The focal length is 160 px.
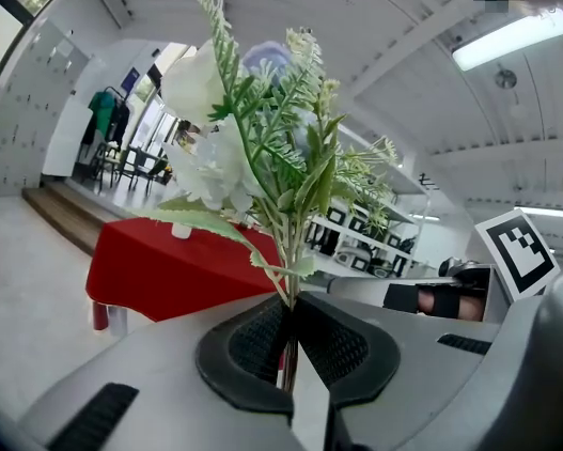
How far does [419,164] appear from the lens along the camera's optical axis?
209.4 centimetres

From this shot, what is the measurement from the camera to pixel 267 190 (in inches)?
3.91

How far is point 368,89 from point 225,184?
8.073 ft

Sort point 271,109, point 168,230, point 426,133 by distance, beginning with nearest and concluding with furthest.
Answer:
1. point 271,109
2. point 168,230
3. point 426,133

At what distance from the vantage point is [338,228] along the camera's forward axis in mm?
1479

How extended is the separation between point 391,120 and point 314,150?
2.783 meters

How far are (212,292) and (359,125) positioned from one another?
9.013 feet

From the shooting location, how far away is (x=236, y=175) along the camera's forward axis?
98 mm

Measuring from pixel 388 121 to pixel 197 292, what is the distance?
9.380ft

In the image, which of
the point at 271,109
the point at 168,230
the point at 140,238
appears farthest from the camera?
the point at 168,230

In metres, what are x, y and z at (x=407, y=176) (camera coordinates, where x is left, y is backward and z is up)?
(-1.410, -1.463, 0.525)

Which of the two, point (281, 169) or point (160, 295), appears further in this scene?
point (160, 295)

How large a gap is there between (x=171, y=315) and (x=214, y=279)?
0.193 meters

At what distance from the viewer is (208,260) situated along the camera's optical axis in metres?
0.443

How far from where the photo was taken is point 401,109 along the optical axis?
1.523 m

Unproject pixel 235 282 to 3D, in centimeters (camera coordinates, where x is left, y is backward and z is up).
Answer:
(11.9, -40.5, -14.9)

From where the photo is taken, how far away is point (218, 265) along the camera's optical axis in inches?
17.21

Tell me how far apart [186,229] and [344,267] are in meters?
1.658

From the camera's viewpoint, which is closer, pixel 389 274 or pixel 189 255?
pixel 189 255

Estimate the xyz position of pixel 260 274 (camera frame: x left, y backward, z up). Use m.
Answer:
(0.067, -0.496, -0.152)

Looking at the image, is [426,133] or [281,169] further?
[426,133]

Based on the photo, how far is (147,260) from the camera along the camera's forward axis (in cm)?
35.8

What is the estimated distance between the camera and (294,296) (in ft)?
0.336
